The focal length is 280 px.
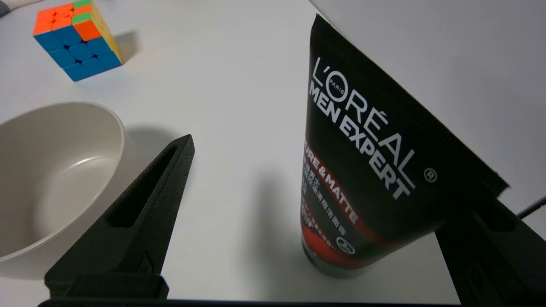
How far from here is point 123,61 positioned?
0.33m

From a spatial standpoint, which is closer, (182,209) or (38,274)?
(38,274)

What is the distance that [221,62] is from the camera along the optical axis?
307 mm

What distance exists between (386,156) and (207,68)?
0.27 metres

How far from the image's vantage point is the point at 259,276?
179 mm

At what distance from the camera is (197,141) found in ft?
0.80

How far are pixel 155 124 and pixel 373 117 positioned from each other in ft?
0.77

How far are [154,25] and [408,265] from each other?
399 millimetres

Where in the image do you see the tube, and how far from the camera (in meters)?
(362, 178), 0.087 meters

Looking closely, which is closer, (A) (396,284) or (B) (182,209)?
(A) (396,284)

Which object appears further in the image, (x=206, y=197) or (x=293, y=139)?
(x=293, y=139)

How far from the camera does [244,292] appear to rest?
17.6 cm

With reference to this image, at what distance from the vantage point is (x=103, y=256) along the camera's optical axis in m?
0.07

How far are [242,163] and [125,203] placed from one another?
0.470 feet

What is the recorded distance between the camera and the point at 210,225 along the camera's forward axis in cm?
20.1

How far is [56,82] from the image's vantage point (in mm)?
313

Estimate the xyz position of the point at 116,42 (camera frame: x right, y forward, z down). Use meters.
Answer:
(-0.203, 0.353, -0.147)

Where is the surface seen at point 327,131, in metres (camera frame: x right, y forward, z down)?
(0.017, 0.092, -0.009)
